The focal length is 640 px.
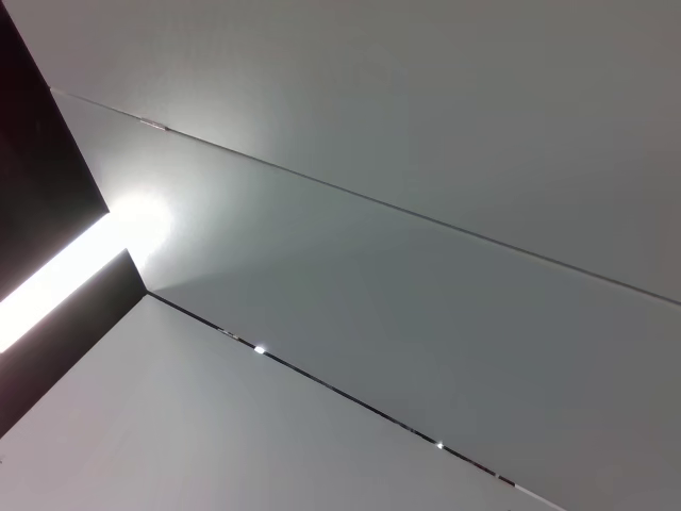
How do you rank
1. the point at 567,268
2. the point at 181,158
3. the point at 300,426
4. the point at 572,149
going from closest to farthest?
the point at 572,149, the point at 567,268, the point at 181,158, the point at 300,426

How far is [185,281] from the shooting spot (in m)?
1.032

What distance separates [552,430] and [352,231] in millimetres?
310

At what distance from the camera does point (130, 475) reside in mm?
912

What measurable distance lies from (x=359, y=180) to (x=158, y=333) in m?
0.612

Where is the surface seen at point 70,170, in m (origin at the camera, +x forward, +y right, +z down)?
(1.859, -0.791, -0.247)

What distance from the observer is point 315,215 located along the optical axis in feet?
2.316

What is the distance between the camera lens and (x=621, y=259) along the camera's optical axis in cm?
50.4

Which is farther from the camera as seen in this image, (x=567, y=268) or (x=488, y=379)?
(x=488, y=379)

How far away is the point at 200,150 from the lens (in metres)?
0.754

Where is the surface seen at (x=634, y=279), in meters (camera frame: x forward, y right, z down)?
(0.510, 0.225, 0.018)

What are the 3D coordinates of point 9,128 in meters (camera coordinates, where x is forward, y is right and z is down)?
(1.647, -0.857, -0.326)

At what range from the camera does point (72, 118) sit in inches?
35.01

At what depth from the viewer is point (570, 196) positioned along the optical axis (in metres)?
0.493

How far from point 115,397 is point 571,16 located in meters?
0.867

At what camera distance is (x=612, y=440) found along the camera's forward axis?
66.0cm

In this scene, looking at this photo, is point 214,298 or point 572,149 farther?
point 214,298

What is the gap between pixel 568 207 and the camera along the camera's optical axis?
500 mm

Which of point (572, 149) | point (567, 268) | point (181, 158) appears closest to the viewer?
point (572, 149)

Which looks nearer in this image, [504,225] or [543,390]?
[504,225]

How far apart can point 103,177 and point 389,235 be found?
1.684ft

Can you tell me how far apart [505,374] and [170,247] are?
1.782 ft

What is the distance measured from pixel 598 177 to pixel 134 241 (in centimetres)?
78.2
